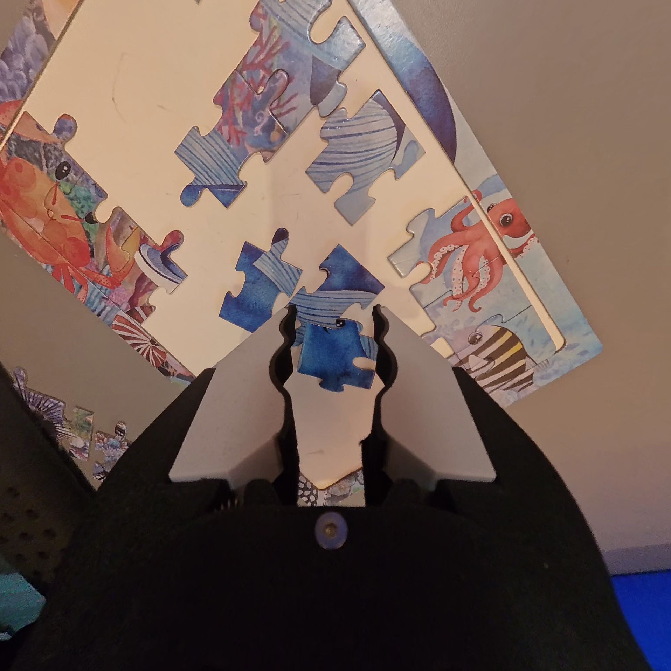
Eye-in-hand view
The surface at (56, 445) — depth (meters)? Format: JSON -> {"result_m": 0.209}
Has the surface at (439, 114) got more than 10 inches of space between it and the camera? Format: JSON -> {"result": false}
